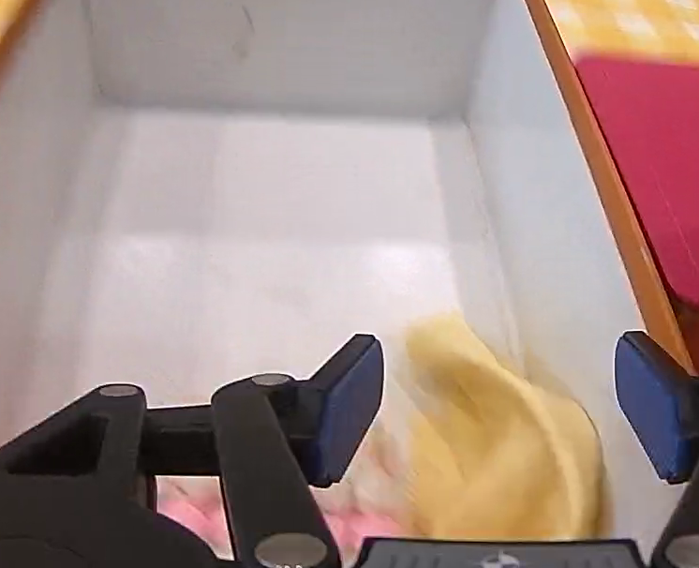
As seen in the photo, which lies farther from the camera: the surface at (32,320) or the surface at (246,106)? Format: JSON
Answer:
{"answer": "surface at (246,106)"}
Work out how far the surface at (36,357) is from the camera's viewpoint. Use centimetres. Format: JSON
Answer:
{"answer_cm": 26.0}
how far the surface at (171,392) from the surface at (36,357)
Use centimetres. Format: JSON
Answer:
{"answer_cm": 5.7}
How much greater is the camera distance to the surface at (493,254) than to the surface at (664,258)? Use centimetres. Format: JSON
Answer:
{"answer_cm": 13.3}
How much distance lies between the surface at (246,106) and the surface at (664,258), point to point? Use centimetres. Format: JSON
Answer:
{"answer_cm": 23.9}
How far is the surface at (265,93) from where the picture was taken? Use centimetres. Format: JSON
Answer:
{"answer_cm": 35.0}
distance from camera to the surface at (171,392)? Use centimetres. Format: JSON
Answer:
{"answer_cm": 26.8}
